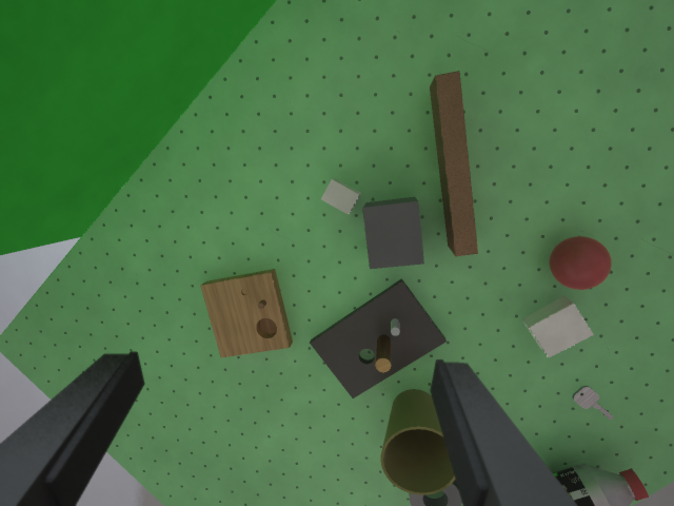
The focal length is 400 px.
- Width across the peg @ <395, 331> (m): 0.010
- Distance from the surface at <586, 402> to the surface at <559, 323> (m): 0.121
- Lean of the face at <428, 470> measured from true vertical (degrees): 8
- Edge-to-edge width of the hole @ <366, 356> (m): 0.020
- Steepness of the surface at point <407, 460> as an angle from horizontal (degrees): 82
